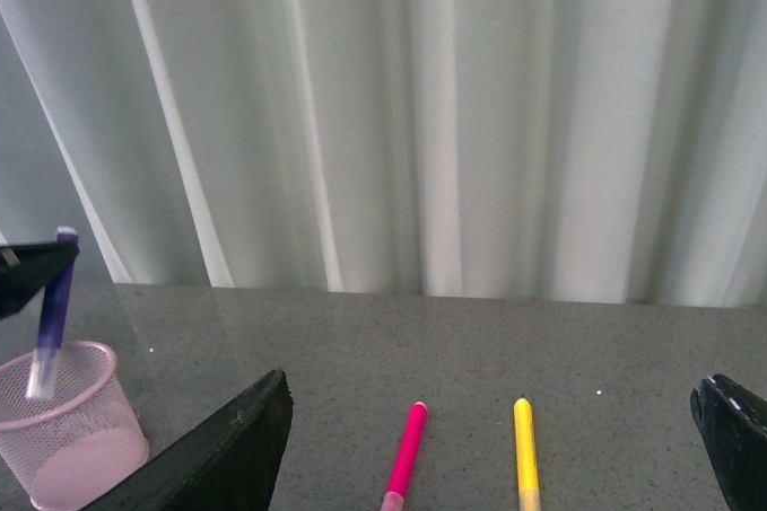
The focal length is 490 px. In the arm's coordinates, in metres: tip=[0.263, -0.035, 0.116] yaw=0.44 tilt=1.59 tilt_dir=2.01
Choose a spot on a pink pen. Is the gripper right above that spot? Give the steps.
Pink pen: at (403, 476)
Where the gripper would land: below the picture
Offset right in the picture ≈ -0.056 m
Offset up in the picture ≈ 0.181 m
Picture right, in the arm's axes = (cos(yaw), sin(yaw)) = (cos(0.44), sin(0.44)) = (0.905, 0.426)
Picture up, in the arm's axes = (-sin(yaw), cos(yaw)) = (-0.426, 0.905)
Move = offset right × picture right + offset up × picture up = -0.056 × (0.905, 0.426) + 0.181 × (-0.426, 0.905) = (-0.128, 0.140) m
New position = tip + move = (0.263, -0.035) + (-0.128, 0.140) = (0.135, 0.105) m
Length of the move = √((-0.128)² + 0.140²) = 0.190 m
Lined up (within 0.02 m)? 0.190 ≥ 0.02, so no
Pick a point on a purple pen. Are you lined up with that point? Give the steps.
Purple pen: at (41, 388)
Where the gripper would land: below the picture
Offset right in the picture ≈ -0.324 m
Offset up in the picture ≈ 0.206 m
Picture right, in the arm's axes = (cos(yaw), sin(yaw)) = (cos(0.44), sin(0.44)) = (0.905, 0.426)
Picture up, in the arm's axes = (-sin(yaw), cos(yaw)) = (-0.426, 0.905)
Move = offset right × picture right + offset up × picture up = -0.324 × (0.905, 0.426) + 0.206 × (-0.426, 0.905) = (-0.381, 0.048) m
New position = tip + move = (0.263, -0.035) + (-0.381, 0.048) = (-0.118, 0.013) m
Length of the move = √((-0.381)² + 0.048²) = 0.384 m
Lined up (within 0.02 m)? 0.384 ≥ 0.02, so no
